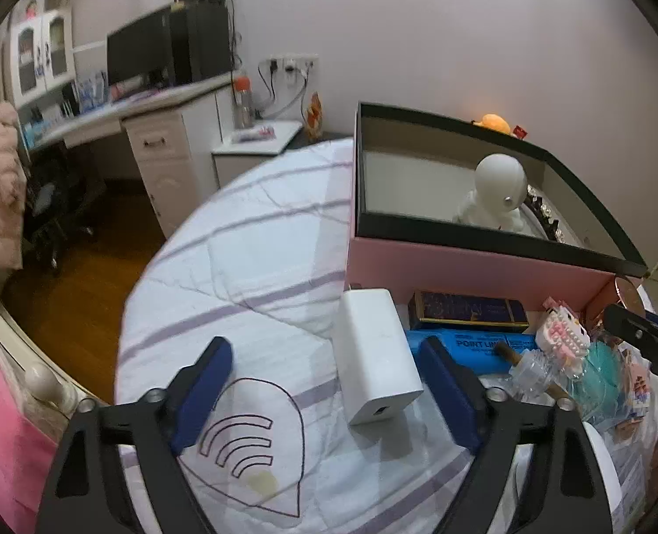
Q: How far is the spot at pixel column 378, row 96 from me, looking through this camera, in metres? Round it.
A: 1.06
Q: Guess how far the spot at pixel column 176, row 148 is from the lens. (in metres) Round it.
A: 0.81
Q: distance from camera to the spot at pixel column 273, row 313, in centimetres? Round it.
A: 14
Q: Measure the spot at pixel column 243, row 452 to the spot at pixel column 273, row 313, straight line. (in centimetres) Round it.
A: 7
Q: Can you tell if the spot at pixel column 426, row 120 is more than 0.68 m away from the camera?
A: no
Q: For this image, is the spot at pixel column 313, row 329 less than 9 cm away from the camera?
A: no
